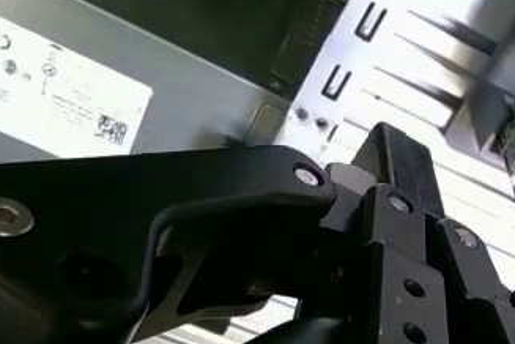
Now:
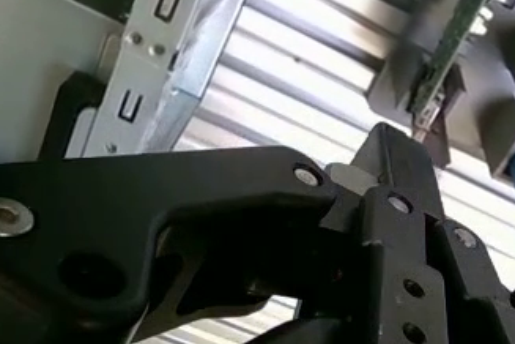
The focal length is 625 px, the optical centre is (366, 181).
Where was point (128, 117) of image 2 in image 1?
hidden
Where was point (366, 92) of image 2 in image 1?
[442, 128]
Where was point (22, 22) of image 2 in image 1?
[181, 93]
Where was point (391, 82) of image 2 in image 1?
[470, 121]
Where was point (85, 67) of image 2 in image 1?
[235, 133]
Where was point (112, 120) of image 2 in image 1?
hidden
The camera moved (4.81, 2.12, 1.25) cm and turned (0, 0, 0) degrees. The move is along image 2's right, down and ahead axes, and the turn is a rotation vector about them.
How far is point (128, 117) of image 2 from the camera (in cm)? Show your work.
Match in image 1: hidden, so can't triangulate
Depth by eye ≈ 20.1 cm
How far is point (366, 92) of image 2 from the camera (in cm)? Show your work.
Match in image 1: (442, 128)
Lens distortion: small
Without the rotation = (442, 128) rotated by (0, 0, 0) degrees = (442, 128)
Parallax in x = 442 - 366 = 76 px
Pixels from centre = 442 - 366 = 76 px
Depth = (focal length × move right - pixels from centre × move ahead) / parallax = (625 × 4.81 - 76 × 1.25) / 76 = (3006.25 - 95) / 76 = 2911.25 / 76 = 38.3 cm
